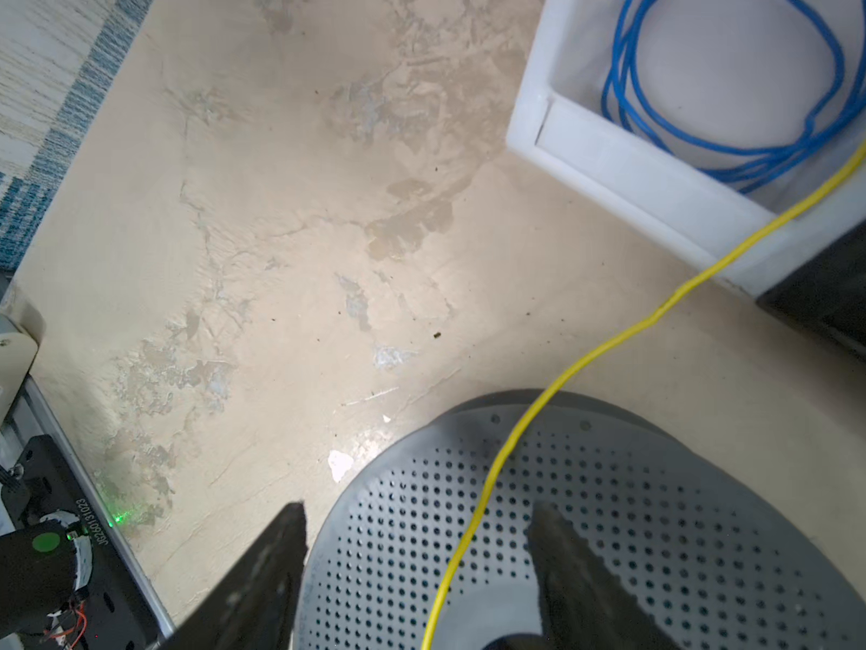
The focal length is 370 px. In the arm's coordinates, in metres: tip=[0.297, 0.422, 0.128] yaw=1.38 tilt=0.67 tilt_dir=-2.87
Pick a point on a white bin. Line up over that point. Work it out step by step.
White bin: at (735, 66)
Going straight down, the gripper lands at: (454, 480)
Error right in the image ≈ 0.123 m
Error up in the image ≈ 0.167 m
Image right, in the arm's axes = (cos(yaw), sin(yaw)) = (cos(1.38), sin(1.38)) = (0.190, 0.982)
Image up, in the arm's axes = (-sin(yaw), cos(yaw)) = (-0.982, 0.190)
Move = error right × image right + error up × image up = 0.123 × (0.190, 0.982) + 0.167 × (-0.982, 0.190) = (-0.141, 0.153) m
Target = tip + move = (0.297, 0.422) + (-0.141, 0.153) = (0.156, 0.575) m
Distance to move = √((-0.141)² + 0.153²) = 0.208 m
Already lined up (within 0.02 m)? 0.208 ≥ 0.02, so no
